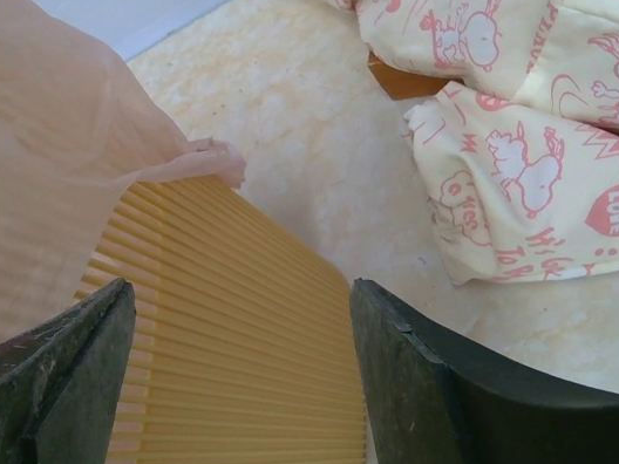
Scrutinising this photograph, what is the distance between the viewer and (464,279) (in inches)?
11.91

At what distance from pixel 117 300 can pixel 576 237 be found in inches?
8.54

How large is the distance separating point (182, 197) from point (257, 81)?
318mm

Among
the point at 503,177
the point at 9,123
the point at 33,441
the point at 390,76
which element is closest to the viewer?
the point at 33,441

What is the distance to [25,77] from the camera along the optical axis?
5.24 inches

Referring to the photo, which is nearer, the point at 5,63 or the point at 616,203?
the point at 5,63

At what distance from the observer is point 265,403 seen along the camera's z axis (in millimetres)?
220

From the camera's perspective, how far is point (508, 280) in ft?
0.92

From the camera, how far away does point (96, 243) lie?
0.14 meters

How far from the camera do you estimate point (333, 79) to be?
1.420 ft

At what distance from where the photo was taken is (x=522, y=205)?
0.26m

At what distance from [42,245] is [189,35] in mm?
507

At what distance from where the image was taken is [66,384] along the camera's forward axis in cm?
9.0

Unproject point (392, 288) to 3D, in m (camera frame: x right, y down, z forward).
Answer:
(0.054, 0.037, 0.345)

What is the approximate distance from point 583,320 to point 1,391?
0.945 ft

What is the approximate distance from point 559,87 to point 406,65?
94mm

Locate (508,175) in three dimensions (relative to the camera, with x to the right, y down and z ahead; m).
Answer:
(0.102, -0.030, 0.274)

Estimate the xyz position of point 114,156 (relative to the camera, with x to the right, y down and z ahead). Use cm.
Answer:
(-6.4, -2.5, 15.9)

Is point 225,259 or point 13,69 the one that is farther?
point 225,259

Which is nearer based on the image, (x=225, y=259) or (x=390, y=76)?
(x=225, y=259)

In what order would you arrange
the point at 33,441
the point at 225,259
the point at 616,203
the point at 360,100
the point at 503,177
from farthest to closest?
the point at 360,100 → the point at 503,177 → the point at 616,203 → the point at 225,259 → the point at 33,441

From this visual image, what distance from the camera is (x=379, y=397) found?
0.403 feet

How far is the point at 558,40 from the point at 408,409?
0.22m
